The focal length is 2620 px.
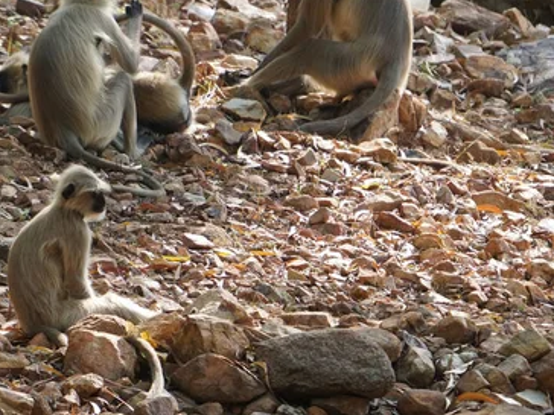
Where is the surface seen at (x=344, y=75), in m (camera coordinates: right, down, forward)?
(0.46, -0.89, 17.63)

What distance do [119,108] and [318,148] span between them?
1333mm

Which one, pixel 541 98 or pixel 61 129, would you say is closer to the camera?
pixel 61 129

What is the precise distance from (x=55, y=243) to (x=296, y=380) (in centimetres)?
155

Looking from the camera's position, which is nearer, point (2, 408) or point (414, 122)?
point (2, 408)

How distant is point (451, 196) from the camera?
1506 centimetres

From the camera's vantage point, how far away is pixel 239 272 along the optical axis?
12168mm

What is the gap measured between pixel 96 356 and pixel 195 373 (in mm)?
357

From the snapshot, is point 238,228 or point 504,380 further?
point 238,228

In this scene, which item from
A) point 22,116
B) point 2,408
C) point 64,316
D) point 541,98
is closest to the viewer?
point 2,408

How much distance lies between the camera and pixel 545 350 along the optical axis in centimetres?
1007

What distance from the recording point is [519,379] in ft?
32.1

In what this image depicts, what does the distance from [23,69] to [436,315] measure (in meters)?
5.79

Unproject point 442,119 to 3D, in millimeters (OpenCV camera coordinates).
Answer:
(1143, -611, 18161)

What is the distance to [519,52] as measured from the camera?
2141cm

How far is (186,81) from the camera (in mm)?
16860

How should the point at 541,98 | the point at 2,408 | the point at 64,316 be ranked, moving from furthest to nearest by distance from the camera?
the point at 541,98
the point at 64,316
the point at 2,408

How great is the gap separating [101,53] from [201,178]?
1.30 metres

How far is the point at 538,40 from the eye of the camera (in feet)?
72.8

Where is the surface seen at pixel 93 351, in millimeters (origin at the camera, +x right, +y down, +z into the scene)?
(-651, 513, 9272)

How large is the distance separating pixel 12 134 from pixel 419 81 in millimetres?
4581

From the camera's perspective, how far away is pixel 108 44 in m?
16.0

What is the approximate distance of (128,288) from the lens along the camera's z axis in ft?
38.0
